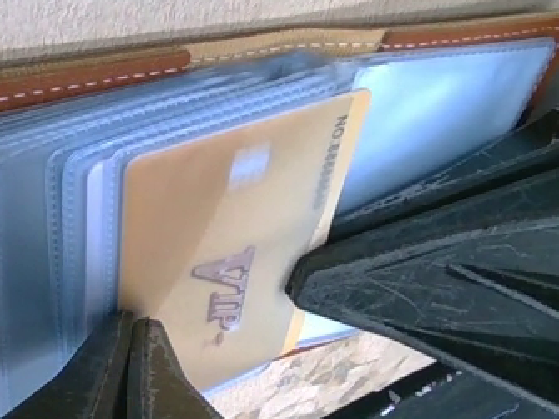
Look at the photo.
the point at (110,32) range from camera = 115 millimeters
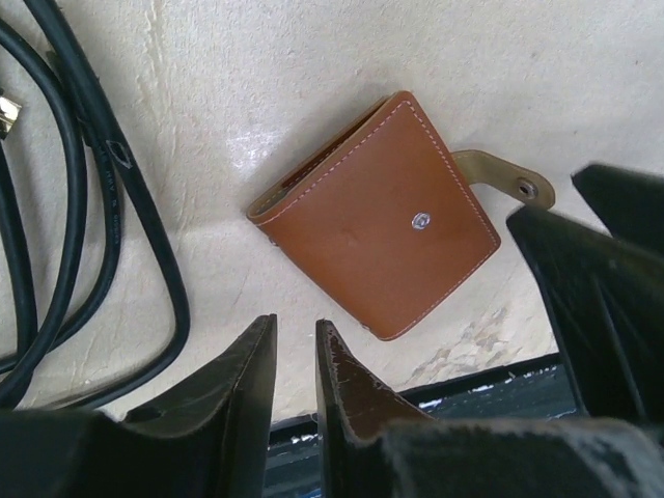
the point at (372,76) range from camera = 172 millimeters
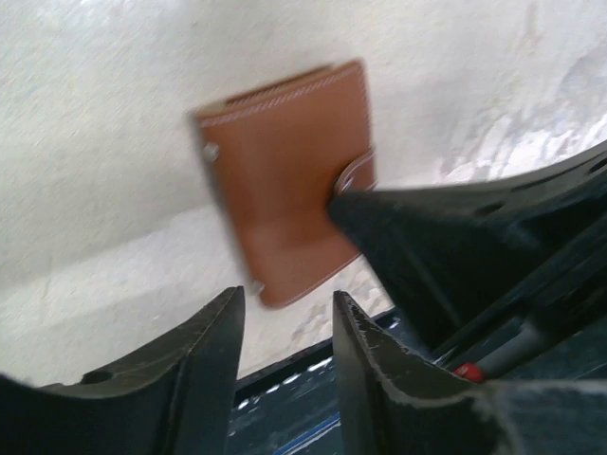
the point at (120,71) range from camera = 142 millimeters
